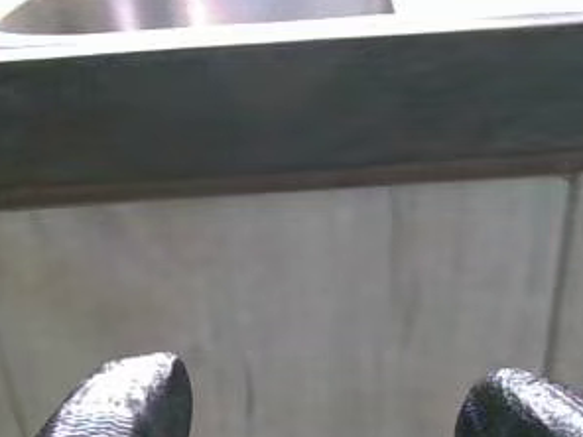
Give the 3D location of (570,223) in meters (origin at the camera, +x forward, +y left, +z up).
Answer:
(0.496, -0.169, -0.004)

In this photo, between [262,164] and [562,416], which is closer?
[562,416]

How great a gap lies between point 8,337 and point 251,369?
0.540 ft

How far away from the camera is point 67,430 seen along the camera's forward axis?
2.84 inches

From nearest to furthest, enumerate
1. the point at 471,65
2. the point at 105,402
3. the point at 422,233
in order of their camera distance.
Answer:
the point at 105,402, the point at 471,65, the point at 422,233

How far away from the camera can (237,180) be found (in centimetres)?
47.1

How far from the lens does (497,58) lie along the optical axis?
0.438 m

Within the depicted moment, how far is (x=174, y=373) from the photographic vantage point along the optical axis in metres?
0.088

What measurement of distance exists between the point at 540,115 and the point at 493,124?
2.6 cm

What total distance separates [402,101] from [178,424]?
0.374 metres

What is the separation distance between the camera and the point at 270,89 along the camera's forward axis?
44.3cm

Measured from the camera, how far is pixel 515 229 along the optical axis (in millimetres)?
496

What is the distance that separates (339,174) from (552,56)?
0.128 m

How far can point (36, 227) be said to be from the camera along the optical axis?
1.618 ft

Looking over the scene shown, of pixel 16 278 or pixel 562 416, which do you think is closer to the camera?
pixel 562 416

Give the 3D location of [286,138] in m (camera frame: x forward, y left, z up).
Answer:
(0.455, 0.004, 0.043)

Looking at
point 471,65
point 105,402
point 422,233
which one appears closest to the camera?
point 105,402

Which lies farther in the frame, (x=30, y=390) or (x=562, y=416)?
(x=30, y=390)

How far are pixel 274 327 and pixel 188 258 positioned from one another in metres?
0.075

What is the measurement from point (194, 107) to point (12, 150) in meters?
0.107

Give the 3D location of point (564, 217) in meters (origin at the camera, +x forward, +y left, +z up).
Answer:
(0.493, -0.164, 0.000)

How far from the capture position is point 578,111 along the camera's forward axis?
452 millimetres

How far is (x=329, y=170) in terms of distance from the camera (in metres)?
0.465
